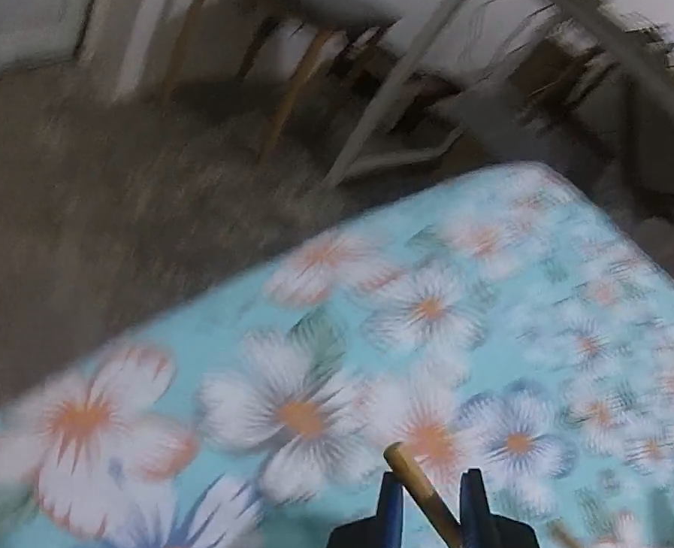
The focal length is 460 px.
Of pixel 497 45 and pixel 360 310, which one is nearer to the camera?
pixel 360 310

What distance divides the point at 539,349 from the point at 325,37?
0.792m

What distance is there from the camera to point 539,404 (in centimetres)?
22.3

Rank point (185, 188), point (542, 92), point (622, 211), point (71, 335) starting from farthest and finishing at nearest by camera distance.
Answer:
point (542, 92), point (622, 211), point (185, 188), point (71, 335)

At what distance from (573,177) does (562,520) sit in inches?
47.73

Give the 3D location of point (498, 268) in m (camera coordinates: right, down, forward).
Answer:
(0.102, -0.005, 0.282)

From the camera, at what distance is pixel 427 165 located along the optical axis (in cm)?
148.9

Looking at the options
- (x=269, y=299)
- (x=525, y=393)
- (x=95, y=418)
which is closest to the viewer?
(x=95, y=418)

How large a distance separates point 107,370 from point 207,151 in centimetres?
99.2

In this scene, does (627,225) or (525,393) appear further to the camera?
(627,225)

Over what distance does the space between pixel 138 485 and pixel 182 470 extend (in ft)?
0.051

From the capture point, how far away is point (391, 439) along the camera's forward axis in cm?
17.0

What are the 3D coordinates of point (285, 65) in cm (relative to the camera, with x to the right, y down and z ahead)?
(-19.3, -70.4, 143.7)

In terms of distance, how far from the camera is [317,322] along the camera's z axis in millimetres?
194

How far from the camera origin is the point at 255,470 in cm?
14.1

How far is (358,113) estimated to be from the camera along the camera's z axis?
152.8 cm

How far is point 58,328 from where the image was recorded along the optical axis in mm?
637

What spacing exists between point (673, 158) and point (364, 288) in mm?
1670

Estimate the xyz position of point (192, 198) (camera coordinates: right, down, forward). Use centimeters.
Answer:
(-30.3, -16.6, 93.4)

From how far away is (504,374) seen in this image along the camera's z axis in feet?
0.739

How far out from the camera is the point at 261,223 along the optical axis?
0.972 m

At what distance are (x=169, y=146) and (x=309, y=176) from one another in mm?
358
